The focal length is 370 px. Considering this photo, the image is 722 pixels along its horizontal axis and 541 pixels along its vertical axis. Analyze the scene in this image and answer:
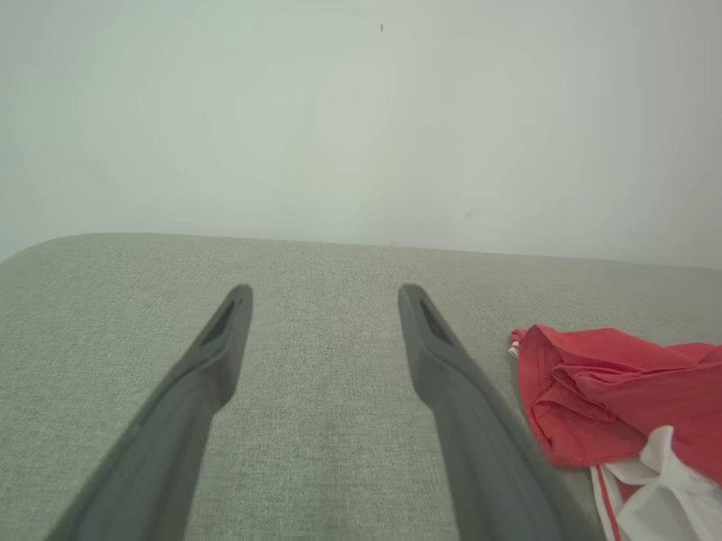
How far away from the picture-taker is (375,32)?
0.502m

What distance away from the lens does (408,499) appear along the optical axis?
0.591 ft

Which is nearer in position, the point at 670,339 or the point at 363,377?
the point at 363,377

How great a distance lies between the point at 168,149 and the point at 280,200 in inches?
7.31

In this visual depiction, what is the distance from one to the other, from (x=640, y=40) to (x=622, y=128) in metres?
0.120

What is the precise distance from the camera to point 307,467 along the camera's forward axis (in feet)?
0.609

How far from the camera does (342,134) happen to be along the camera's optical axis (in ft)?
1.820

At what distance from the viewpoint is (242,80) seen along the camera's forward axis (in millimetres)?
506

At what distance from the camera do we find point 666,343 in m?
0.325

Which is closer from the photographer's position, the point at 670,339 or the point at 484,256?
the point at 670,339

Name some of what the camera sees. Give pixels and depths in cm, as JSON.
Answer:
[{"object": "garment", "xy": [666, 406], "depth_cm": 20.3}]

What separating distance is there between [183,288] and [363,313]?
16.3 centimetres

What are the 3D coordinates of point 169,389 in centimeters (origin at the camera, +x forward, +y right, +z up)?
(6.8, -3.8, -2.4)

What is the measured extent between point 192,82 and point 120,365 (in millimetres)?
436

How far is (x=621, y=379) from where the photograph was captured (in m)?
0.216

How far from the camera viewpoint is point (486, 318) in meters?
0.323

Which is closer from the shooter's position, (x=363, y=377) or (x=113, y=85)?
(x=363, y=377)

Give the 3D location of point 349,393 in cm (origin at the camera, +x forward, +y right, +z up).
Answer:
(23.0, -0.7, -7.9)
